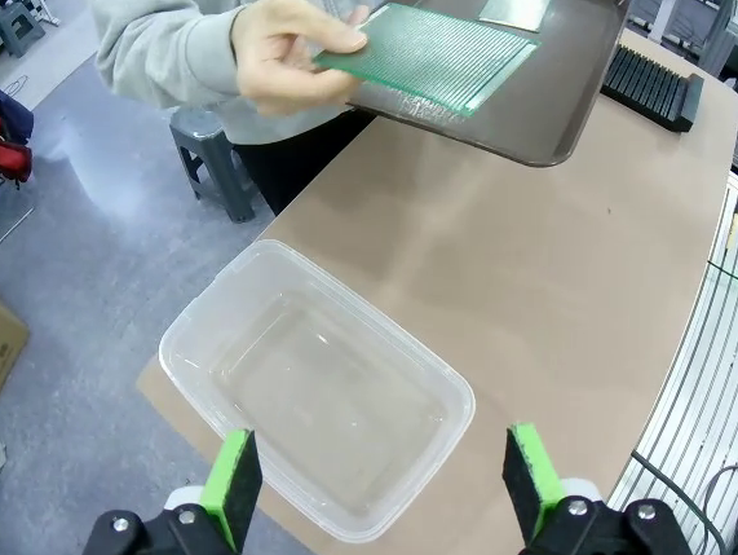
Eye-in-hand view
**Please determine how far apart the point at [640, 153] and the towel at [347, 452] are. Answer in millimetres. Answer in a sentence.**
I'd need a view that shows the towel, and this one doesn't.

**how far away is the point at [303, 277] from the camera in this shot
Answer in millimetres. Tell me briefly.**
Estimated at 561mm.

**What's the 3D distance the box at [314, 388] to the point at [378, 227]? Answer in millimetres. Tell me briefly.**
Approximately 245mm.

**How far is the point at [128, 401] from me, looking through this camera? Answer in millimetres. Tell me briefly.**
It's about 1475mm away.

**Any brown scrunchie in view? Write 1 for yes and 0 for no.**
0

